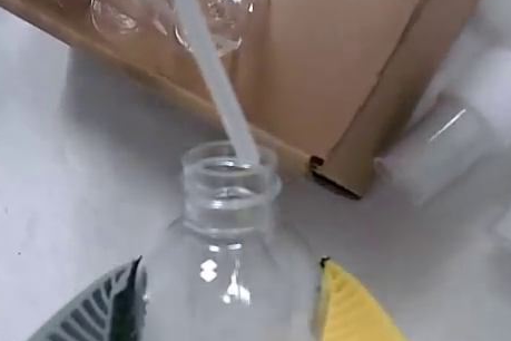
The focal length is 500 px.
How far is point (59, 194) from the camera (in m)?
0.23
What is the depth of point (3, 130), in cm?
26.4
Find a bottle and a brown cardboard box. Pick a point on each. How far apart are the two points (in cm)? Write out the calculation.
Bottle: pixel (483, 111), depth: about 13.6 cm
Brown cardboard box: pixel (370, 11), depth: about 17.4 cm
Gap across the image: about 4.5 cm
Depth gap = 17.4 - 13.6 = 3.8 cm
Distance = sqrt(gap across the image^2 + depth gap^2) = sqrt(4.5^2 + 3.8^2) = 5.9 cm
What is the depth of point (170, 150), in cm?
20.4
